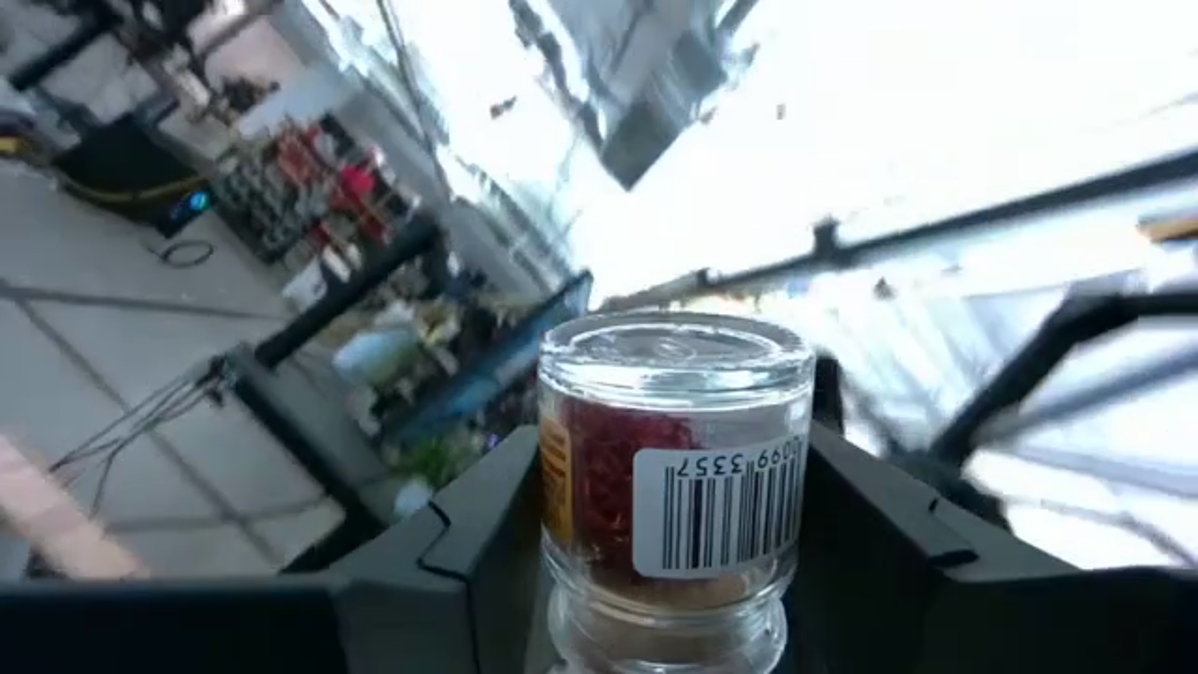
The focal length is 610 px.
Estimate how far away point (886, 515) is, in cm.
7.0
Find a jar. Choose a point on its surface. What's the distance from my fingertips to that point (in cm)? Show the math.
Where the fingertips would meet: pixel (660, 448), depth ≈ 11.0 cm
Jar: pixel (676, 390), depth ≈ 7.7 cm
Forward = object depth - fingertip depth = 7.7 - 11.0 = -3.3 cm
Right of the fingertips ≈ -0.1 cm
Down from the fingertips ≈ -1.3 cm
Straight-line distance = √(forward² + right² + down²) = √((-3.3)² + (-0.1)² + (-1.3)²) = 3.5 cm
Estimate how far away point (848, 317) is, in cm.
301.0
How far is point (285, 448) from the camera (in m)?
1.03
